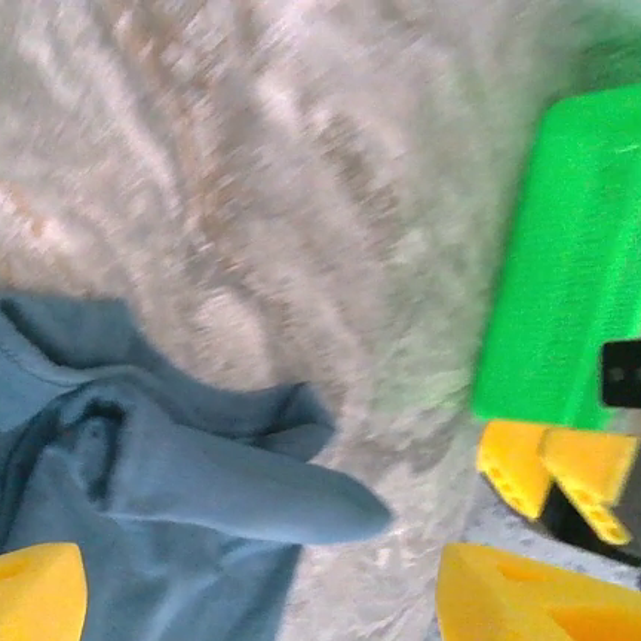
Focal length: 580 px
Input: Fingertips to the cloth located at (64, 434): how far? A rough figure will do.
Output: 13 centimetres
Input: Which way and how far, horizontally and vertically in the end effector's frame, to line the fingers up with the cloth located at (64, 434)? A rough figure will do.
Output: left 7 centimetres, down 4 centimetres
